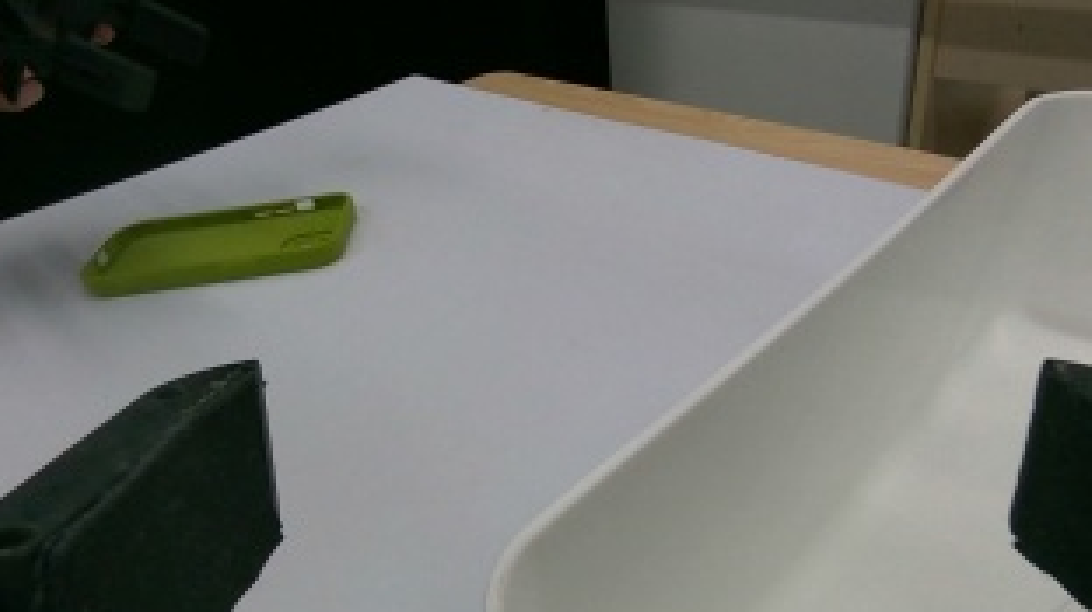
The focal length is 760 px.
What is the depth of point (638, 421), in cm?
29.2
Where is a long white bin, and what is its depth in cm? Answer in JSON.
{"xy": [771, 596], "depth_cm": 21.6}
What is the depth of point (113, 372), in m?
0.364
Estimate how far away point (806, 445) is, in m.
0.204
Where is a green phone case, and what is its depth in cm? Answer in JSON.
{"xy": [271, 239], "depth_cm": 46.2}
